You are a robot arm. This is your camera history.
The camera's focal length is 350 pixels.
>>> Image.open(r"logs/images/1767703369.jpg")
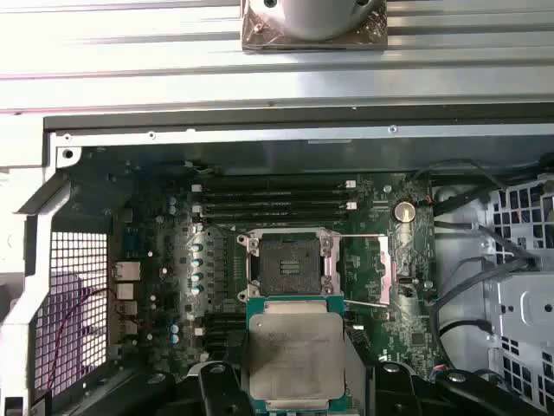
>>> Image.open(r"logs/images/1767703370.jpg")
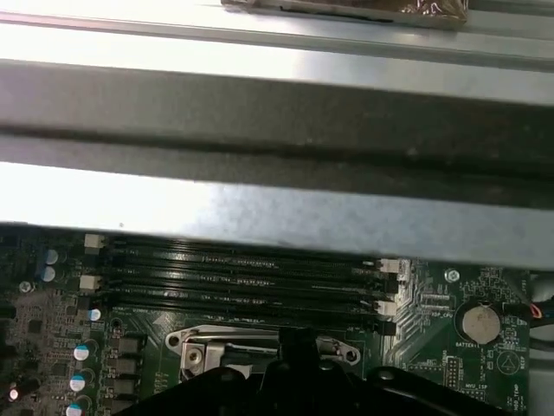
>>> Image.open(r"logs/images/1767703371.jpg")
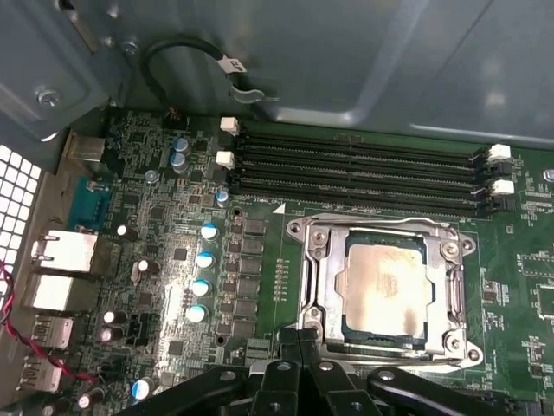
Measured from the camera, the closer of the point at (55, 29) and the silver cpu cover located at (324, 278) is the point at (55, 29).
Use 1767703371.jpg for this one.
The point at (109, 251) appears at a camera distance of 6.6 inches.
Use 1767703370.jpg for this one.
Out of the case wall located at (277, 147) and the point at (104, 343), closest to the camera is the case wall located at (277, 147).
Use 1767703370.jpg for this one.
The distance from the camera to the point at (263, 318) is 7.1 inches.
